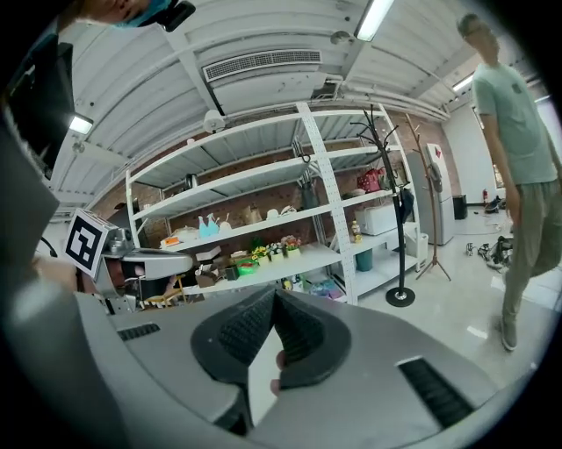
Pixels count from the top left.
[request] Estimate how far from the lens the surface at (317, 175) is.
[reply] The image puts the surface at (317, 175) at a depth of 1.54 m.
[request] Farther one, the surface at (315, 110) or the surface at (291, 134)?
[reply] Of the surface at (315, 110) and the surface at (291, 134), the one sitting further away is the surface at (315, 110).
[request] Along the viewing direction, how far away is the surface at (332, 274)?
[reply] The range from the camera to the surface at (332, 274) is 1.58 m.
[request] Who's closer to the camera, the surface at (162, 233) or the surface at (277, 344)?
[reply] Looking at the surface at (162, 233) and the surface at (277, 344), the camera sits closer to the surface at (277, 344).
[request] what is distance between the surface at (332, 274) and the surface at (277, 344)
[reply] A straight line from the surface at (332, 274) to the surface at (277, 344) would be 1.05 m long.
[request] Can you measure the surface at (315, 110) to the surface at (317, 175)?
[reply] The vector from the surface at (315, 110) to the surface at (317, 175) has a length of 1.08 m.
